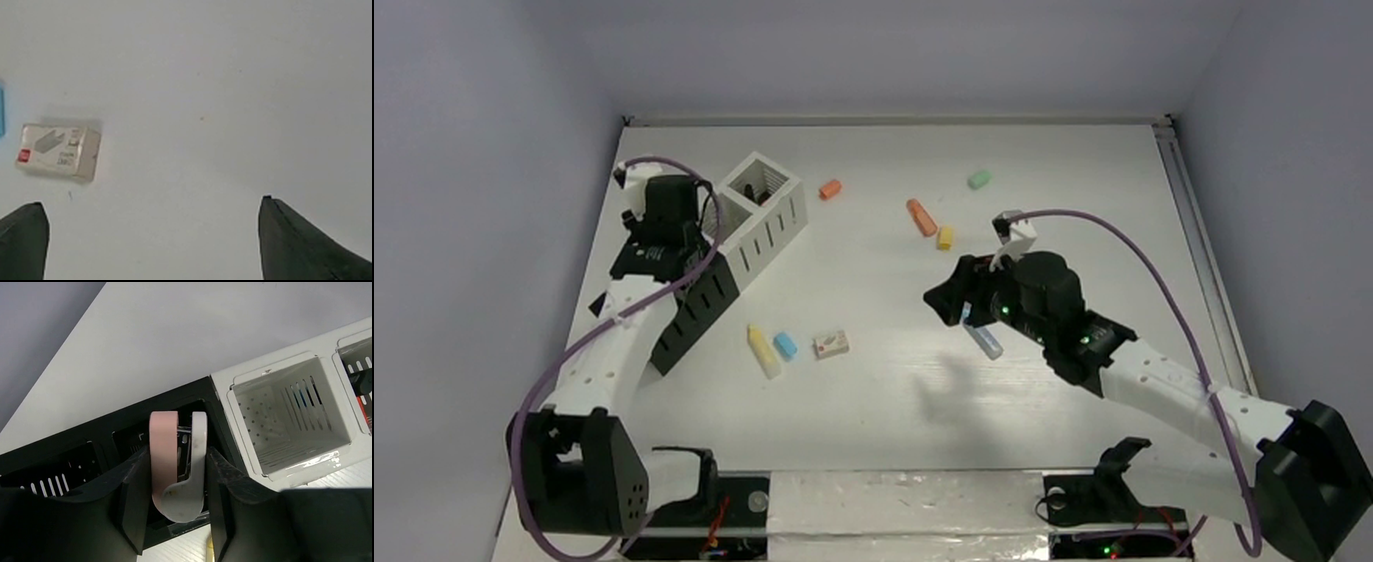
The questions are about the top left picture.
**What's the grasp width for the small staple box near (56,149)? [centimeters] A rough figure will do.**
3 cm

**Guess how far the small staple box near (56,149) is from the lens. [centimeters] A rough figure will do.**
35 cm

